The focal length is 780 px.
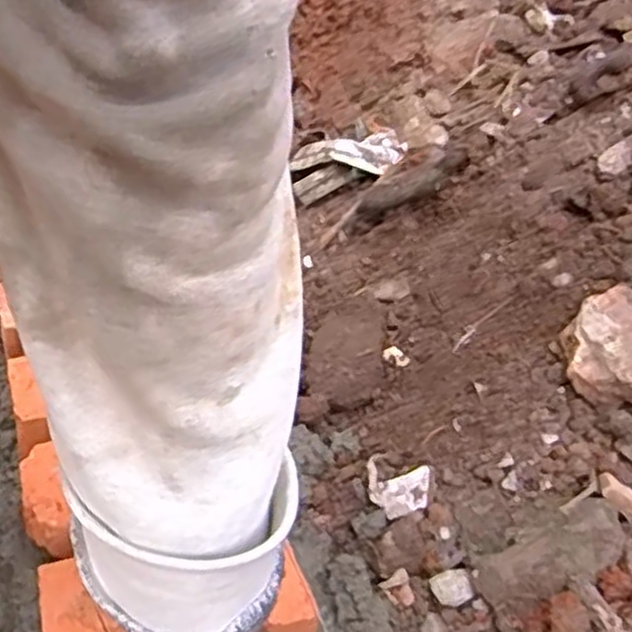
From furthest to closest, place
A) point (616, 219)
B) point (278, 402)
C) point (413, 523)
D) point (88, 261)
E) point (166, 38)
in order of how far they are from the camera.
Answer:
point (616, 219) → point (413, 523) → point (278, 402) → point (88, 261) → point (166, 38)

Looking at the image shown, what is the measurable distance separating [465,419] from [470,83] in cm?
42.8

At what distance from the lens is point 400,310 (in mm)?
676

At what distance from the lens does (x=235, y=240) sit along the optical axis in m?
0.23

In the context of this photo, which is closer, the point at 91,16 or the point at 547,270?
the point at 91,16

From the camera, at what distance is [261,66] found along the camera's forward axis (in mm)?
210

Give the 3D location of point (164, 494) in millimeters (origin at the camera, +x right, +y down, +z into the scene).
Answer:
(-52, 61, 261)

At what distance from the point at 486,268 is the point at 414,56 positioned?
1.092 feet

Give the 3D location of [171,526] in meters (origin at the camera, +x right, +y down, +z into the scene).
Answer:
(-0.049, 0.071, 0.259)

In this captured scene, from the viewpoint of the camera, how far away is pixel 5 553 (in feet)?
1.67

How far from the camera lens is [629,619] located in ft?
1.48

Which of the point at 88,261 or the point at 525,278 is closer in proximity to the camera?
the point at 88,261

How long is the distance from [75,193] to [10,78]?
0.109 feet

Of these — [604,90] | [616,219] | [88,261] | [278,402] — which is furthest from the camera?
[604,90]

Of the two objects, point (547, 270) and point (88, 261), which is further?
point (547, 270)

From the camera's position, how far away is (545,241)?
0.61 m

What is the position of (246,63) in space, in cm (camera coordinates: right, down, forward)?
(-1.9, -6.6, 20.8)

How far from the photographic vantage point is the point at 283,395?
27.2 cm

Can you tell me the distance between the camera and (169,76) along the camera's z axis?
201mm

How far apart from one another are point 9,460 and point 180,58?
483 mm

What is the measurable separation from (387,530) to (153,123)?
37.8 centimetres

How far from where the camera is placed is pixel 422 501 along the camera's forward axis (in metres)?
0.52

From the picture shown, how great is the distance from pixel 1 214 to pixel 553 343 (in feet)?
1.35
